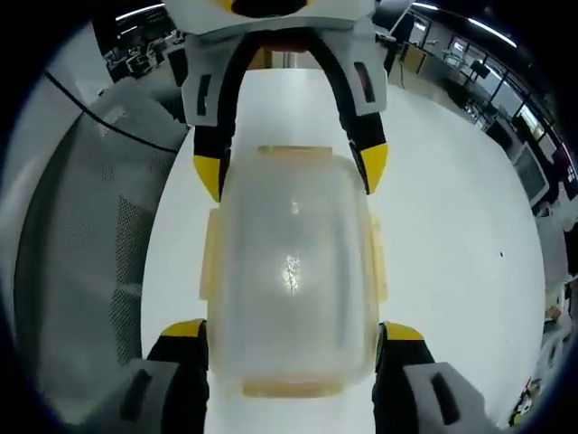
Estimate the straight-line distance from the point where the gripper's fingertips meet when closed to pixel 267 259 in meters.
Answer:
0.045

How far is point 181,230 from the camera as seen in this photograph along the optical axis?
19.9cm

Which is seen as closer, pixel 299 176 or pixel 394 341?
pixel 394 341

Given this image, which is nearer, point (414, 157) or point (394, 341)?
point (394, 341)

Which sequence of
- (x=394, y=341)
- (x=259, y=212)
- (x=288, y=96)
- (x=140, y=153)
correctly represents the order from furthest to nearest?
(x=288, y=96), (x=140, y=153), (x=259, y=212), (x=394, y=341)

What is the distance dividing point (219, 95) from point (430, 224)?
273 mm

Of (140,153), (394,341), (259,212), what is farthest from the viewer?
(140,153)

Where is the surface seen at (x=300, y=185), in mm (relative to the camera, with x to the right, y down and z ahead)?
(8, -38, 156)

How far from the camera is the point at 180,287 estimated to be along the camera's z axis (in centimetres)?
17.5

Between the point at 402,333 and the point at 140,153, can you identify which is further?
the point at 140,153

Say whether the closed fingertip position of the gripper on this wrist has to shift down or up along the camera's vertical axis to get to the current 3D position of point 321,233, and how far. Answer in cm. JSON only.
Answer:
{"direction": "up", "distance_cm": 5.3}

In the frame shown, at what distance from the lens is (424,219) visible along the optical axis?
8.33 inches

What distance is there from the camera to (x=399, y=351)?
2.55 inches

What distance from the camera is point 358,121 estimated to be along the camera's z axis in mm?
99

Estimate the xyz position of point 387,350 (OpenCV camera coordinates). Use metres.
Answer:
(0.046, 0.056, 0.068)

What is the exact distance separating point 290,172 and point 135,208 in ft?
0.727

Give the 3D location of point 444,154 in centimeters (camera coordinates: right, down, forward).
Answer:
(31.6, -15.7, 27.0)

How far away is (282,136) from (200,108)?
0.592 ft

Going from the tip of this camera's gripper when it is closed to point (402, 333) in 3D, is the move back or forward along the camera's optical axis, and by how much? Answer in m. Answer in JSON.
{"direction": "back", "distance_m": 0.049}

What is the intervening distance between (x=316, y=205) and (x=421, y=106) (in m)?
0.501

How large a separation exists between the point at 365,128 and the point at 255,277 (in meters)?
0.126

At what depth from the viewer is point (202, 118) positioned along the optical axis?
0.097m

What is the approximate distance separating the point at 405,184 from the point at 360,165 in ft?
0.517

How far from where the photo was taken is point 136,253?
0.196 m

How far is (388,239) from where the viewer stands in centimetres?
20.0

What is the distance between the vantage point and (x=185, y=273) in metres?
0.181

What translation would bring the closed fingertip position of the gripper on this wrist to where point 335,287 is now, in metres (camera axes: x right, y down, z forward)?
(0.022, -0.014, 0.006)
